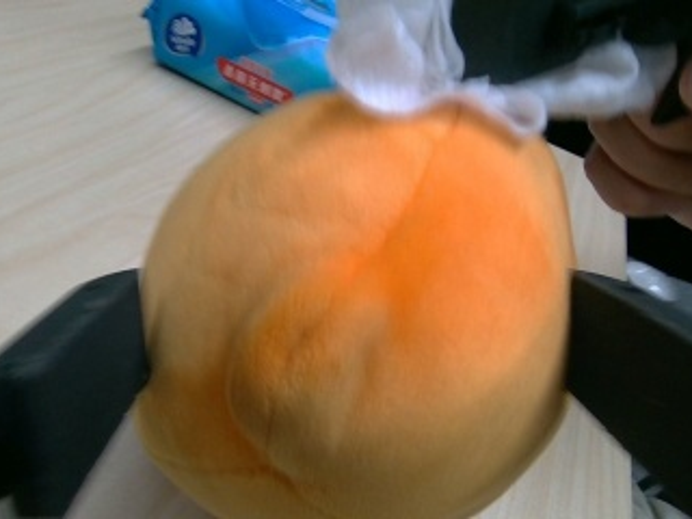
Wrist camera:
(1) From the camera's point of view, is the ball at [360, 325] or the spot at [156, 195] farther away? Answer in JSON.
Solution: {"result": "spot at [156, 195]"}
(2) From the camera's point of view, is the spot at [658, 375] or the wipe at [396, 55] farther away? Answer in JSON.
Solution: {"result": "wipe at [396, 55]"}
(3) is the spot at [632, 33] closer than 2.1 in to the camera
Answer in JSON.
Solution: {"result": false}
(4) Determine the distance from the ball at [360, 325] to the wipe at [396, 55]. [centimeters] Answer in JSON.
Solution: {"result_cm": 5.3}
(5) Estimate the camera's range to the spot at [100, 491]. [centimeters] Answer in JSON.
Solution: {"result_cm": 13.7}
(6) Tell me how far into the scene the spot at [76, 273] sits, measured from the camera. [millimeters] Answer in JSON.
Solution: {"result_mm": 191}
